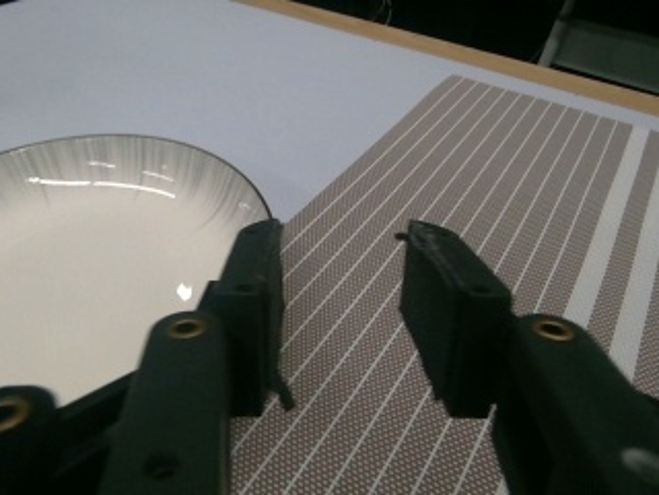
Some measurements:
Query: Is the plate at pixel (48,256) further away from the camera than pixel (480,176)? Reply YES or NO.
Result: NO.
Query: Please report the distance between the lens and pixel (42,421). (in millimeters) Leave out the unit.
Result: 55
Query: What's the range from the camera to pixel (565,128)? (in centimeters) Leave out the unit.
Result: 35.0
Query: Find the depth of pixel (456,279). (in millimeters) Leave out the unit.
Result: 78
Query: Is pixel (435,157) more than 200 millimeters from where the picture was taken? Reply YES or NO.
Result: YES.
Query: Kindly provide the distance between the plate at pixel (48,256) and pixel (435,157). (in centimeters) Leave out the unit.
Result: 24.7
